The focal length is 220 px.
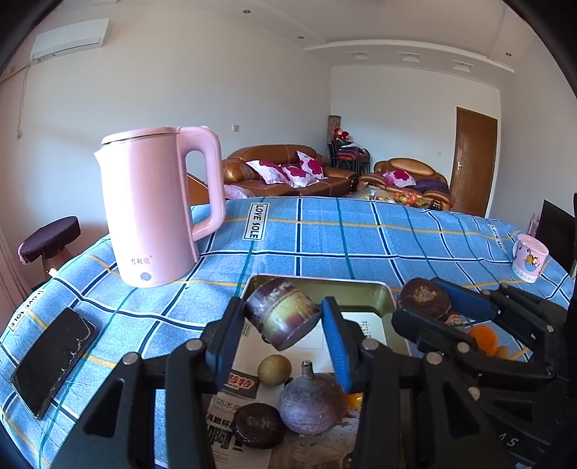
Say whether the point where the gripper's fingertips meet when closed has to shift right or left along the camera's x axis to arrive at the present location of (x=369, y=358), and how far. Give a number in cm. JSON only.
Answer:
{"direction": "right", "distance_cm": 3.3}

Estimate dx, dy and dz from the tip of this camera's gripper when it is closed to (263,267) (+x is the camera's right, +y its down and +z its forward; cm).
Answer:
(-2.7, -0.5, 19.3)

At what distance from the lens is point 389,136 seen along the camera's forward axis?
344.0 cm

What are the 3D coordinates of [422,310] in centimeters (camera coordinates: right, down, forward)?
(8.2, 3.7, 10.7)

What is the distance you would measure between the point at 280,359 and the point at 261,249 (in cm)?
21.3

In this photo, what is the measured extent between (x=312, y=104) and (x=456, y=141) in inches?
109.09

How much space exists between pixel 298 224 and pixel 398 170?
3.512 meters

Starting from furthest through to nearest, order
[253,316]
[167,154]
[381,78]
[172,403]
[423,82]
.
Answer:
[381,78]
[423,82]
[167,154]
[253,316]
[172,403]

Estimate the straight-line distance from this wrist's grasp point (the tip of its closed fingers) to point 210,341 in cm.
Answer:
5.8

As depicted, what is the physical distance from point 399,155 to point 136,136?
434.1 centimetres

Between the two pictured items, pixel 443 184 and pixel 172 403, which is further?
pixel 443 184

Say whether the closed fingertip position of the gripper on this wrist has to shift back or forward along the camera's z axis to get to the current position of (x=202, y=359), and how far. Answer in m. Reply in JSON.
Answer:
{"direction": "back", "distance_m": 0.058}

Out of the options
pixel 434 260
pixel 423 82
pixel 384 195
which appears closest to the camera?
pixel 434 260

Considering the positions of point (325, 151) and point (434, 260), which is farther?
point (325, 151)

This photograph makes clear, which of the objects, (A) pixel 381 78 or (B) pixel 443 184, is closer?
(B) pixel 443 184

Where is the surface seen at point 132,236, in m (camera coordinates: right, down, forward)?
(-0.199, -0.014, 0.245)

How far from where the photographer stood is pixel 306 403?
0.367ft

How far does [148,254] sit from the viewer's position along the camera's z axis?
0.258 m

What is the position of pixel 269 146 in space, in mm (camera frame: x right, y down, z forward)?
(-173, -1349, 2754)

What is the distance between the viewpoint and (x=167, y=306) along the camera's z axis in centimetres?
23.9

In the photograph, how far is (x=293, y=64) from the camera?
2731mm

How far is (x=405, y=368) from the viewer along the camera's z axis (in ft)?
0.212

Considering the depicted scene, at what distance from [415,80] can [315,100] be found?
80.81 inches

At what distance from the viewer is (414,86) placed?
2.720m

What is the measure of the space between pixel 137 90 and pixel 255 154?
5.314 ft

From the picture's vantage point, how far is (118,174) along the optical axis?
0.209 m

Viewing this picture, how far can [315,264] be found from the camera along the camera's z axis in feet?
1.077
